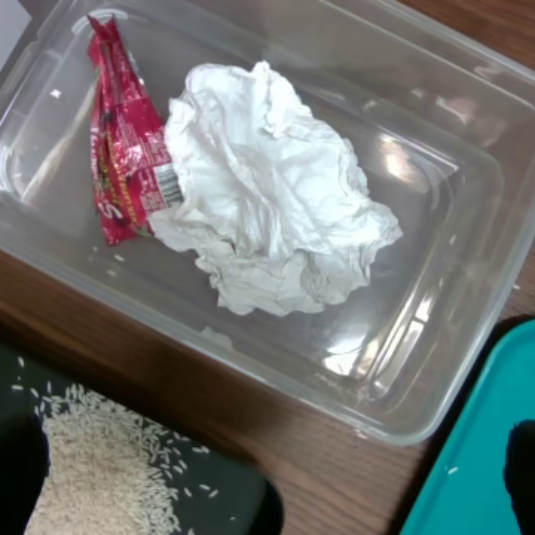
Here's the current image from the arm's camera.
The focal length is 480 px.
**Suppose the red wrapper leans over sideways onto the crumpled white tissue. Which side of the red wrapper should be propped, left or right, camera's view?**
right

**Sharing only one half of the picture, right or left, which half would mostly show the red wrapper?**
left

